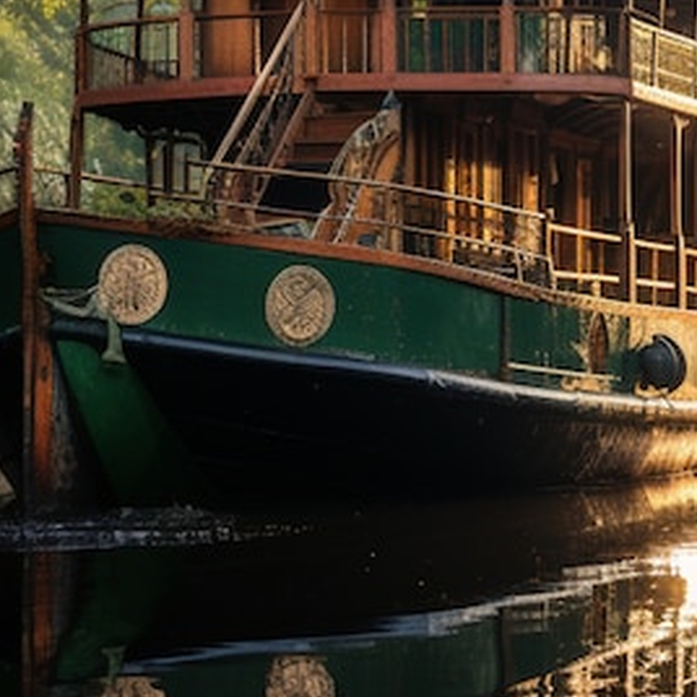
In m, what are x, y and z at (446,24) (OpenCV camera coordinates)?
(0.79, -2.64, 22.58)

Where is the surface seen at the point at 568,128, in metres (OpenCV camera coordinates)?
(2.15, -2.15, 27.04)

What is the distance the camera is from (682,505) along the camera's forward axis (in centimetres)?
2132

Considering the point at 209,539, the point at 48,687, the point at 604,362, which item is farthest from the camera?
the point at 604,362

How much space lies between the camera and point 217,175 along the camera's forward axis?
21.9 metres

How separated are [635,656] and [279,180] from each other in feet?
36.1

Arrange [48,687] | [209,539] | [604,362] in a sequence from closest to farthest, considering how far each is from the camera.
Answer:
[48,687] < [209,539] < [604,362]

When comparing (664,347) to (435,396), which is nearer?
(435,396)

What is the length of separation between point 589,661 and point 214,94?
11.0m

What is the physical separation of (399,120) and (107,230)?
4420 millimetres

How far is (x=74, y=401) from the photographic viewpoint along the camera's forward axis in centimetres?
1834

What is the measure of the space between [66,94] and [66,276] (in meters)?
34.1

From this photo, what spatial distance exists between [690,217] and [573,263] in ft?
8.86

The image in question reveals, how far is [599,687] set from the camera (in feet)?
36.6

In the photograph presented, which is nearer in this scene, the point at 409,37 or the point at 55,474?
the point at 55,474

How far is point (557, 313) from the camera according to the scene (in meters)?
21.0

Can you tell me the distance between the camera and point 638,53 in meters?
22.9

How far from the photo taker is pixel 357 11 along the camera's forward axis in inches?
881

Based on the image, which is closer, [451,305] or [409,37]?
[451,305]

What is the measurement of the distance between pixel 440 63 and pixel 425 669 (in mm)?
11883

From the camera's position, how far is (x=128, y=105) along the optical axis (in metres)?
22.9

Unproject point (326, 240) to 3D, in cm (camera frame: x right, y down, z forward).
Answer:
(-16, -77, 1988)

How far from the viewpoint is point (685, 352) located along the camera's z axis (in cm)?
2397
